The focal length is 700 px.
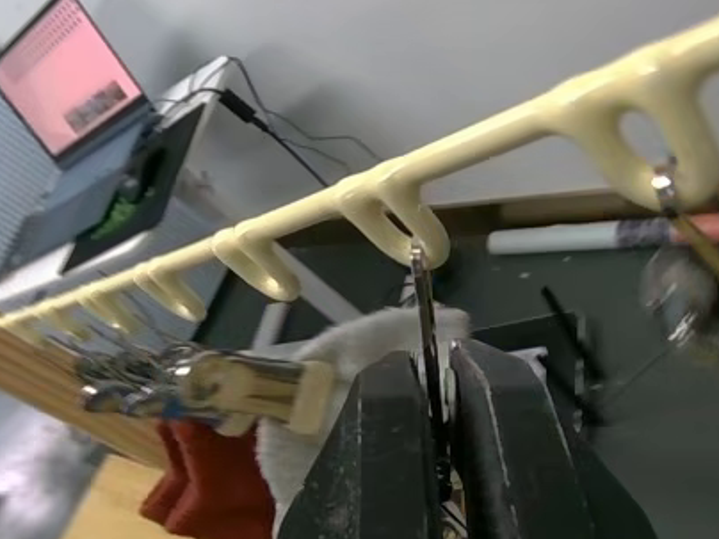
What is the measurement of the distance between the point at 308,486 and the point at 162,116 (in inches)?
51.46

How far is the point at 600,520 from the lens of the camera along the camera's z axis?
6.3 centimetres

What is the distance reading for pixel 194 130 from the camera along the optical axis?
1.140 metres

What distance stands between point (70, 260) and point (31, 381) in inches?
30.32

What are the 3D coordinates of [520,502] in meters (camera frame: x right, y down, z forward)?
(0.015, 0.022, 0.064)

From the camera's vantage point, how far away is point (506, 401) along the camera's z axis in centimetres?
7.9

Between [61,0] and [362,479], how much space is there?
4.878 ft

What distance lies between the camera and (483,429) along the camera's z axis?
7.6 centimetres

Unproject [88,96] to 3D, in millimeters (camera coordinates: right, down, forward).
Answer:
(-537, -341, 1404)

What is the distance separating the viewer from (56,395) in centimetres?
48.3

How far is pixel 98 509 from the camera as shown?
62.5cm

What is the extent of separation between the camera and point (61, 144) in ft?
4.847

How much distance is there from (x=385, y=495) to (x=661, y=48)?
5.7 centimetres

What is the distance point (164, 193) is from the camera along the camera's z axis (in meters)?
1.087

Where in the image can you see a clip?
[424,337]
